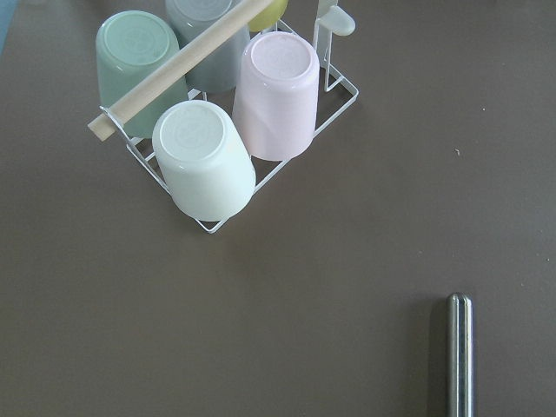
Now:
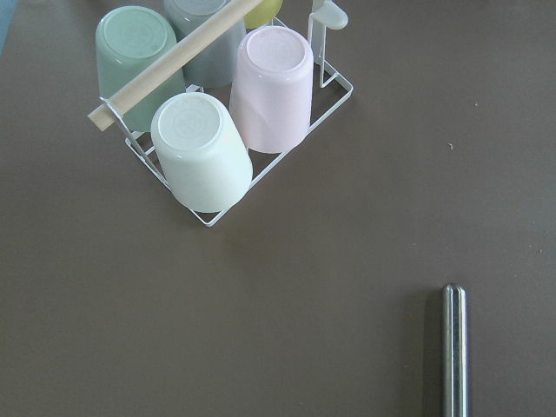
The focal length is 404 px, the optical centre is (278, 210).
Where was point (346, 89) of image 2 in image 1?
[351, 93]
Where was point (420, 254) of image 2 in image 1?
[426, 262]
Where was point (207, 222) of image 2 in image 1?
[209, 229]
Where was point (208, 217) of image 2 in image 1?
[210, 225]
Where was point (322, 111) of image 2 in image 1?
[327, 116]
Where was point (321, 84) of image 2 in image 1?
[326, 88]
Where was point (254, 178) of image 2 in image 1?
[256, 185]
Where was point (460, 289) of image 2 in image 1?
[467, 299]
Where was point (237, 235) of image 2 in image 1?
[240, 242]
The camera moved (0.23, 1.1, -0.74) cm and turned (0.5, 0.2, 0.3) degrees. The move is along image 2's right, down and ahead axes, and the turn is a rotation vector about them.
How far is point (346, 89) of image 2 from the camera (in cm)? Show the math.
In image 1: (351, 93)
Lens distortion: small
Corrected for the turn = (351, 93) rotated by (-0.5, -0.2, -0.3) degrees = (349, 97)
Parallax in y = 97 - 89 = 8 px, too small to triangulate
Depth ≈ 47.1 cm
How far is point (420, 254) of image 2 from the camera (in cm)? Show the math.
In image 1: (426, 262)
Lens distortion: small
Corrected for the turn = (426, 262) rotated by (-0.5, -0.2, -0.3) degrees = (425, 265)
Parallax in y = 265 - 254 = 11 px
Pixels from centre = 265 - 210 = 55 px
Depth = (focal length × move down - pixels from centre × move ahead) / parallax = (404 × 1.1 - 55 × (-0.74)) / 11 = (444.4 - (-40.7)) / 11 = 485.1 / 11 = 44.1 cm
